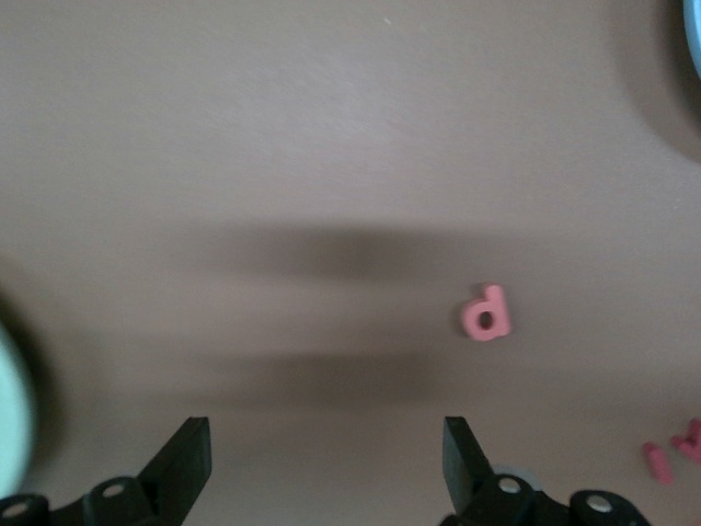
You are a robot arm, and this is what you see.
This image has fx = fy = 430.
> How much distance separates the camera from the point at column 262, row 418, in cm?
The point at column 262, row 418 is at a depth of 26.6 cm.
> For this image, determine the depth of the point at column 479, row 58. (Unit: cm)
The photo places the point at column 479, row 58 at a depth of 22.8 cm.
> Find the depth of the point at column 670, row 209. (Unit: cm)
The depth of the point at column 670, row 209 is 24.7 cm.
> what depth is the point at column 666, row 23 at
(Unit: cm)
Looking through the camera, the point at column 666, row 23 is about 22.8 cm away.
> Tell me how far it is between the point at column 666, row 23 and the point at column 56, row 82. (Unit: cm)
The straight-line distance between the point at column 666, row 23 and the point at column 56, row 82 is 32.9 cm.
> More than 58 cm between the camera and the point at column 487, row 332?
no
> Using depth, how far is the point at column 479, row 58 from the point at column 670, row 209, in cm?
Measured point to point, the point at column 479, row 58 and the point at column 670, row 209 are 14.4 cm apart.
> distance from camera to the point at column 129, row 153, in cm?
By my estimate, the point at column 129, row 153 is 23.3 cm from the camera.
